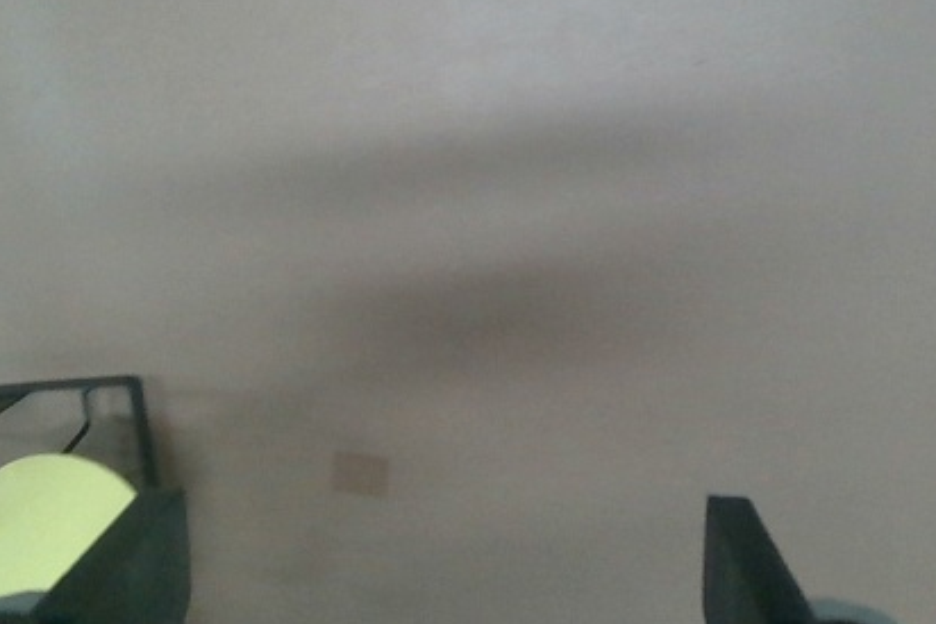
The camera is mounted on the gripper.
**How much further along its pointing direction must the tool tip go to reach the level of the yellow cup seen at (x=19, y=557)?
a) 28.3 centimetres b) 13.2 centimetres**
b

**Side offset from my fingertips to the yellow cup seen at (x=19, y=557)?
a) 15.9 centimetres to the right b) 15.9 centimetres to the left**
b

